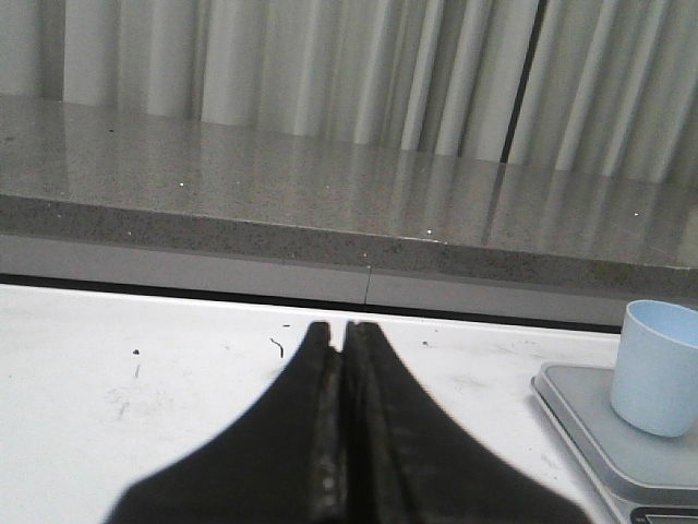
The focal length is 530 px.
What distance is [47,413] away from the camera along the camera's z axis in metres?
0.383

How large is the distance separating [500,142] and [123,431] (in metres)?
0.894

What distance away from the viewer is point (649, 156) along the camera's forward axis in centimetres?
116.5

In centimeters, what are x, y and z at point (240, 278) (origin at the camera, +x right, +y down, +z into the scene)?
(-12.0, 4.5, 58.7)

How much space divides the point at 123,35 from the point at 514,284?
0.866m

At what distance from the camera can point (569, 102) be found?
3.452 feet

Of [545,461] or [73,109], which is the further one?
[73,109]

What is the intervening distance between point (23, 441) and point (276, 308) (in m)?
0.275

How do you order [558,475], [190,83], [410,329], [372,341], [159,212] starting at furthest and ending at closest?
[190,83] > [410,329] > [159,212] > [558,475] > [372,341]

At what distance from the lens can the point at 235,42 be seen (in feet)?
3.375

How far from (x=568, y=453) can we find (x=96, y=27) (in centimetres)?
102.8

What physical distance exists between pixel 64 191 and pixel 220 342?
23.2cm

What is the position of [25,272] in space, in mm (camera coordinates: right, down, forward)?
(-338, 36, 562)

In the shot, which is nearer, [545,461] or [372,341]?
[372,341]

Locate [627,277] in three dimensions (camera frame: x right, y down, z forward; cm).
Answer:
(32.2, 4.6, 62.4)

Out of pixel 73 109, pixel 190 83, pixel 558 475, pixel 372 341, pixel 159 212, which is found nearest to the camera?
pixel 372 341

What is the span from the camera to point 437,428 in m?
0.077

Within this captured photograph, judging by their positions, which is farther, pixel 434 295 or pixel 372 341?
pixel 434 295

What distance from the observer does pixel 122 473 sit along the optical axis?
1.124ft

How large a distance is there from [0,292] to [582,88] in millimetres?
987

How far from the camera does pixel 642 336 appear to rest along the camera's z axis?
0.386m

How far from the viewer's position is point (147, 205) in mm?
556

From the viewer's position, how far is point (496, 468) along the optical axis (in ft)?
0.217
